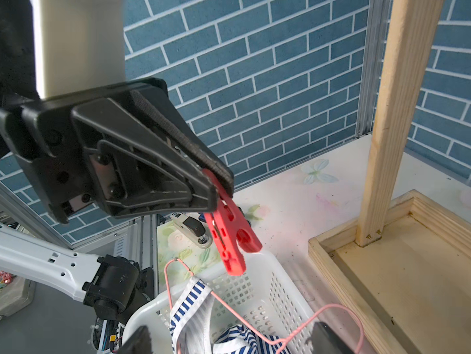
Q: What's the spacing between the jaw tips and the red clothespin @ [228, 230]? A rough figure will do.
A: 4 centimeters away.
